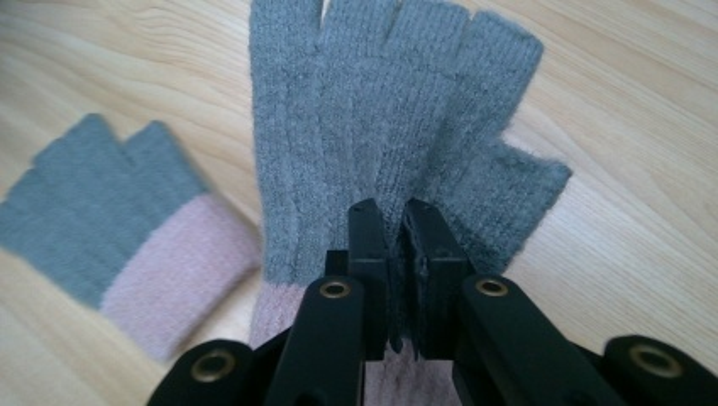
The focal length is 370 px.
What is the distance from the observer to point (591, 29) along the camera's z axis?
225 millimetres

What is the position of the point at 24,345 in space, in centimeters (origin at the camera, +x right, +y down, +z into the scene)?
(-18.8, 8.1, 20.7)

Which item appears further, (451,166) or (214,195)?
(214,195)

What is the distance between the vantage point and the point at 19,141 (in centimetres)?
23.6

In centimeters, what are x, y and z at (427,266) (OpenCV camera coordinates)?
(1.4, 1.3, 7.5)

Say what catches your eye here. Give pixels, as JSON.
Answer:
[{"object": "grey fingerless glove", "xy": [398, 119]}]

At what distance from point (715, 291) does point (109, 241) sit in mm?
326

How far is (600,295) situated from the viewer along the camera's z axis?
192 mm

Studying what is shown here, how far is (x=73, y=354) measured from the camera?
0.668ft

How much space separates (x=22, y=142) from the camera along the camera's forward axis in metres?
0.236

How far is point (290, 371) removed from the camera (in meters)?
0.050

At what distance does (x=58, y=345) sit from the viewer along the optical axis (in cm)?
20.5

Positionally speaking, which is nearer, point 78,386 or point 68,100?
point 78,386

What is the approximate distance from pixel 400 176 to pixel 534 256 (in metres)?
0.126

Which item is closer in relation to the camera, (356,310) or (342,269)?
(356,310)

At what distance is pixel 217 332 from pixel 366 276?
15.9cm

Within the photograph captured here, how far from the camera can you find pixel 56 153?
0.743 feet

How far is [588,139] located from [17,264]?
1.125 feet
